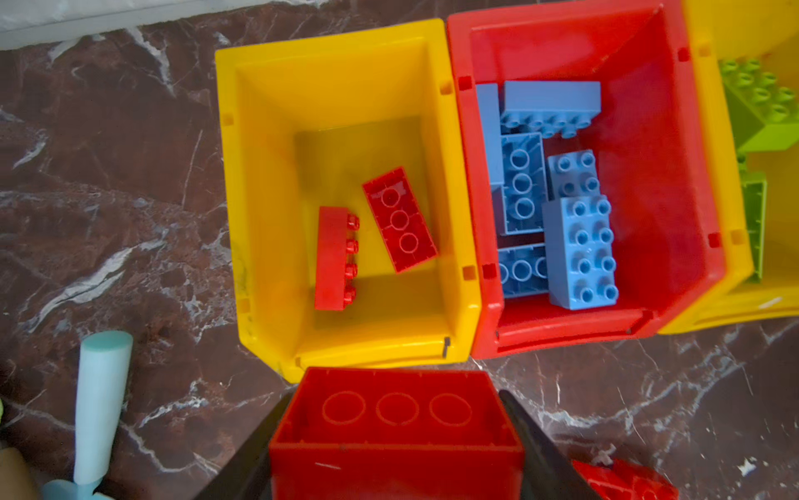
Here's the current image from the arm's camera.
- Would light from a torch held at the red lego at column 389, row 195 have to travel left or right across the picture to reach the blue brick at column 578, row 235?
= right
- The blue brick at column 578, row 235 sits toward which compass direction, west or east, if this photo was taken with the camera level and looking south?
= west
